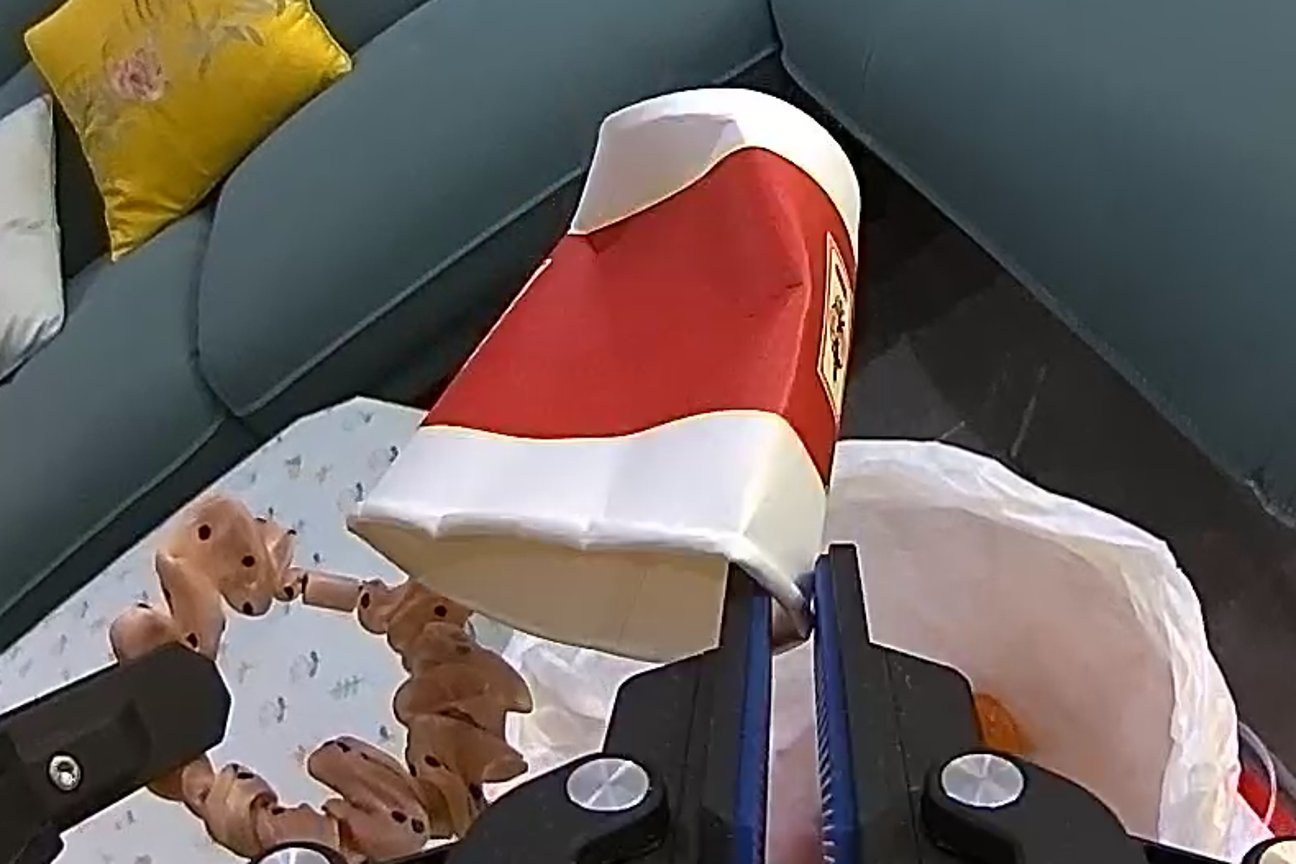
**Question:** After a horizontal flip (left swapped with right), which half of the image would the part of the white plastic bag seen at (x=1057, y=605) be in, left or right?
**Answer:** Left

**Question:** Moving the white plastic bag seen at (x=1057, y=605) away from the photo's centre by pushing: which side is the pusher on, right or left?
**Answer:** Left

